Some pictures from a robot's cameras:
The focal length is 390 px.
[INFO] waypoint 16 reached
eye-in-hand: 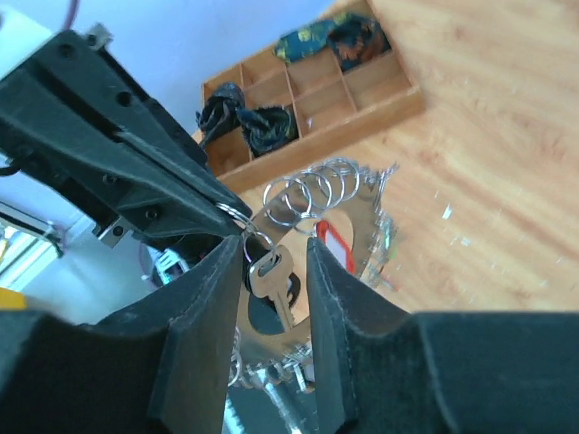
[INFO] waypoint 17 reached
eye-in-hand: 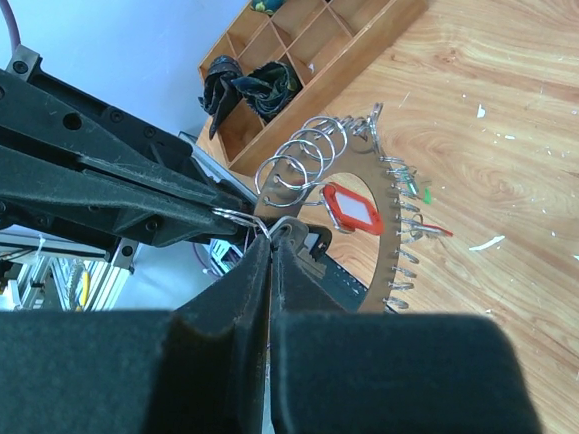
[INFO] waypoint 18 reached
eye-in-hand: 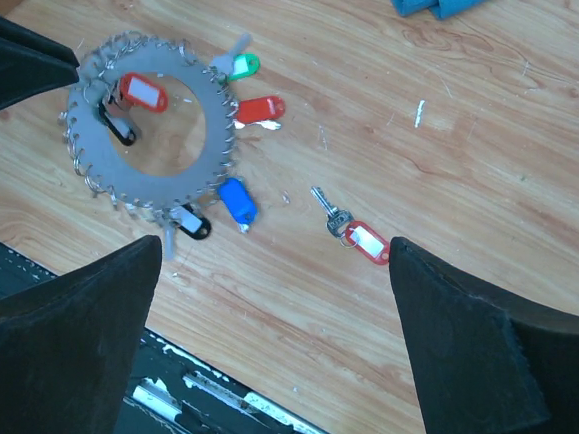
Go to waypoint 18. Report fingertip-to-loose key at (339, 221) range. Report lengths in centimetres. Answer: 21.2 cm
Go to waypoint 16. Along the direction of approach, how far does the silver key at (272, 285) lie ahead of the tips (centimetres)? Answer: 0.6 cm
